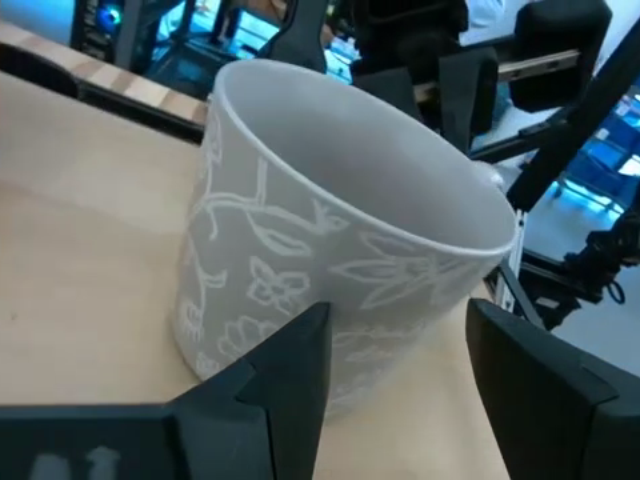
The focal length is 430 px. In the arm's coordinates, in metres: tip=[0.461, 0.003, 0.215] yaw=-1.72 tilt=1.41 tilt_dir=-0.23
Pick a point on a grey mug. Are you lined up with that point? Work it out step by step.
Grey mug: at (340, 254)
Going straight down, the gripper lands at: (397, 320)
Offset right in the picture ≈ -0.021 m
Offset up in the picture ≈ 0.002 m
Picture right, in the arm's axes = (cos(yaw), sin(yaw)) = (cos(-1.72), sin(-1.72)) = (-0.149, -0.989)
Picture up, in the arm's axes = (-sin(yaw), cos(yaw)) = (0.989, -0.149)
Move = offset right · picture right + offset up · picture up = -0.021 · (-0.149, -0.989) + 0.002 · (0.989, -0.149) = (0.005, 0.020) m
Goal = tip + move = (0.461, 0.003) + (0.005, 0.020) = (0.466, 0.023) m
Distance to move = √(0.005² + 0.020²) = 0.021 m
Lined up (within 0.02 m)? 0.021 ≥ 0.02, so no
